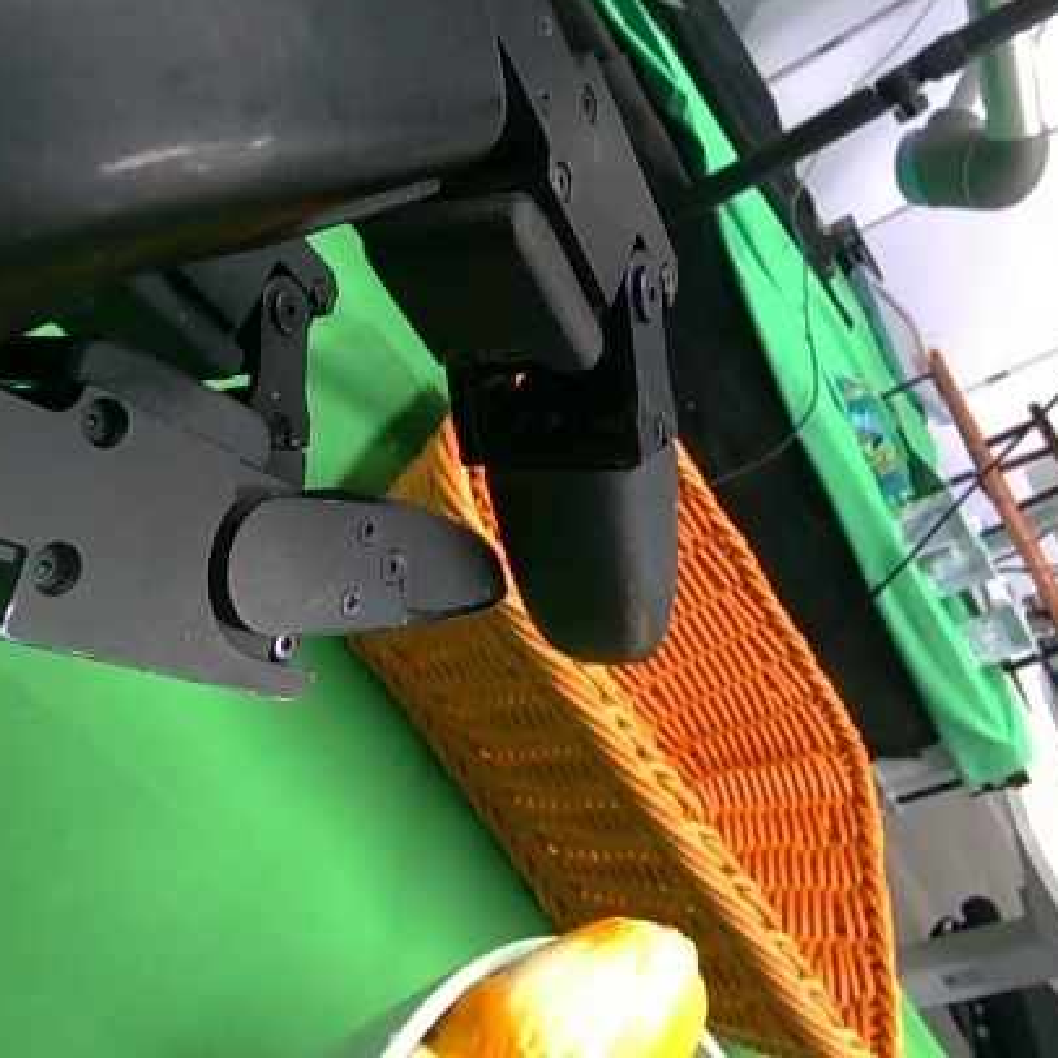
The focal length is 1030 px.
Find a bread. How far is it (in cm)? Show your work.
Location: (577, 1004)
Endpoints: (472, 987), (704, 987)
Size in pixels = 704 − 472 = 232 px
Real size ≈ 4.7 cm
Distance from the camera = focal length × real size ÷ size in pixels = 1030 × 4.7 ÷ 232 = 20.9 cm
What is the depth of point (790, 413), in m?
0.879
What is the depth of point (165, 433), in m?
0.097
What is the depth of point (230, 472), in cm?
10.4
